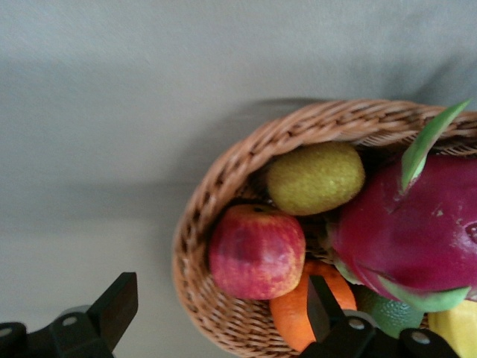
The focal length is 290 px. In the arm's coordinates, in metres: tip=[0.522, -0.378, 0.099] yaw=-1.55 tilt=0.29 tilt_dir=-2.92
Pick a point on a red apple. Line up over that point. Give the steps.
Red apple: at (257, 244)
Spot straight below the gripper: (222, 255)
Error right in the picture: about 0.024 m
Error up in the picture: about 0.009 m
Picture right, in the arm's axes = (cos(yaw), sin(yaw)) = (cos(-1.55), sin(-1.55)) = (0.021, -1.000)
Picture up, in the arm's axes = (-sin(yaw), cos(yaw)) = (1.000, 0.021)
Move = error right * picture right + error up * picture up = 0.024 * (0.021, -1.000) + 0.009 * (1.000, 0.021) = (0.010, -0.024) m
Goal = tip + move = (0.522, -0.378) + (0.010, -0.024) = (0.532, -0.402) m
Length of the move = sqrt(0.010^2 + (-0.024)^2) = 0.026 m
Lined up already (within 0.02 m)? 0.026 >= 0.02, so no
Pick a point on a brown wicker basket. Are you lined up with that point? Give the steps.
Brown wicker basket: at (380, 126)
Spot straight below the gripper: (222, 255)
Error right in the picture: about 0.101 m
Error up in the picture: about 0.083 m
Picture right, in the arm's axes = (cos(yaw), sin(yaw)) = (cos(-1.55), sin(-1.55)) = (0.021, -1.000)
Picture up, in the arm's axes = (-sin(yaw), cos(yaw)) = (1.000, 0.021)
Move = error right * picture right + error up * picture up = 0.101 * (0.021, -1.000) + 0.083 * (1.000, 0.021) = (0.085, -0.099) m
Goal = tip + move = (0.522, -0.378) + (0.085, -0.099) = (0.607, -0.477) m
Length of the move = sqrt(0.085^2 + (-0.099)^2) = 0.130 m
Lined up (within 0.02 m)? 0.130 >= 0.02, so no
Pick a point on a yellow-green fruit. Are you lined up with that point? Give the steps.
Yellow-green fruit: at (311, 179)
Spot straight below the gripper: (222, 255)
Error right in the picture: about 0.059 m
Error up in the picture: about 0.052 m
Picture right, in the arm's axes = (cos(yaw), sin(yaw)) = (cos(-1.55), sin(-1.55)) = (0.021, -1.000)
Picture up, in the arm's axes = (-sin(yaw), cos(yaw)) = (1.000, 0.021)
Move = error right * picture right + error up * picture up = 0.059 * (0.021, -1.000) + 0.052 * (1.000, 0.021) = (0.053, -0.058) m
Goal = tip + move = (0.522, -0.378) + (0.053, -0.058) = (0.575, -0.436) m
Length of the move = sqrt(0.053^2 + (-0.058)^2) = 0.079 m
Lined up (within 0.02 m)? 0.079 >= 0.02, so no
